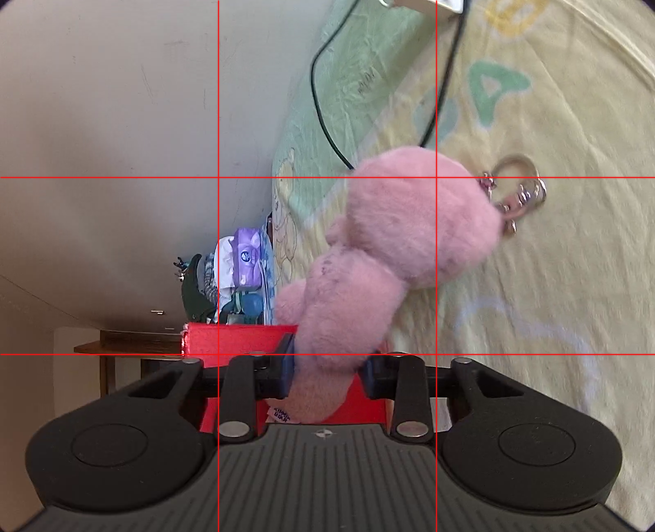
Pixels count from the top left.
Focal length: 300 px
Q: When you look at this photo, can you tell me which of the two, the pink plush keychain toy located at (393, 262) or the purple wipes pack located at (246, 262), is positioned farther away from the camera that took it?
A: purple wipes pack
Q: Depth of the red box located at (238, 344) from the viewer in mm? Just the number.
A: 168
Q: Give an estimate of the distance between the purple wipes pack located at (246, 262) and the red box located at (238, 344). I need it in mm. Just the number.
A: 577
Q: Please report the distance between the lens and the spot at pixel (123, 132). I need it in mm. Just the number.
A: 463
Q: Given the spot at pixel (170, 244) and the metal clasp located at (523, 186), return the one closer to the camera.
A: metal clasp located at (523, 186)
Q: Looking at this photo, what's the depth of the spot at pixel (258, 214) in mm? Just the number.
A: 830
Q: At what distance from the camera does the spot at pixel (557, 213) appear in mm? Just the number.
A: 87
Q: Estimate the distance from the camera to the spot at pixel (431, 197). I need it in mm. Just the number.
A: 99
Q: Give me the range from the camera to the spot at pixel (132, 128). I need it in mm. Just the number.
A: 462
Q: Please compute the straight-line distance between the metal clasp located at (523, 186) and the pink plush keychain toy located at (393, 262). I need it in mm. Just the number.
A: 63
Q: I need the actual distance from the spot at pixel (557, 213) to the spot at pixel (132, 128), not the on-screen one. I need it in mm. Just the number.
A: 644
